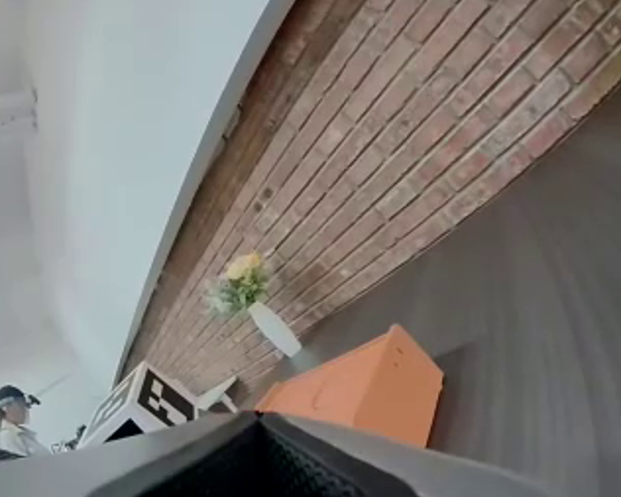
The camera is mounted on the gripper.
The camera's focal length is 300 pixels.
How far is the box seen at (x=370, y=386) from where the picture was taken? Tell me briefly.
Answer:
Maybe 22.3 centimetres.
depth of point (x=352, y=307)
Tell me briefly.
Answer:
85.5 centimetres from the camera.
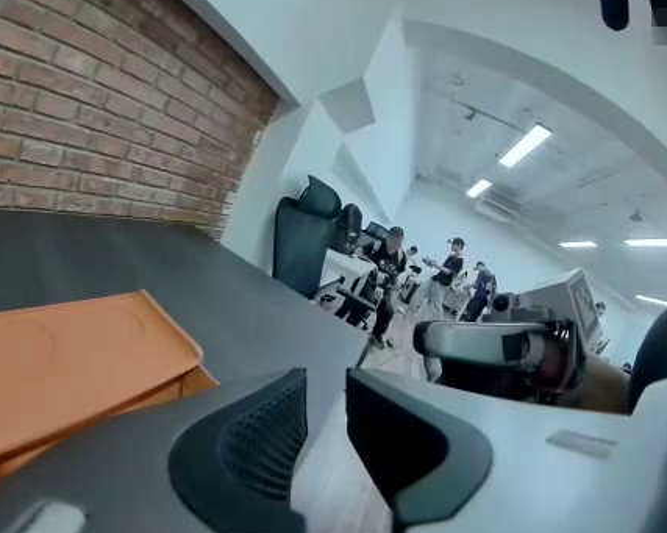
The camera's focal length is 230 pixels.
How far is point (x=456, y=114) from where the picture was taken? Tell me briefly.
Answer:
Maybe 264.4 centimetres.
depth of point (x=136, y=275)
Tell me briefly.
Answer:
39.9 centimetres from the camera.
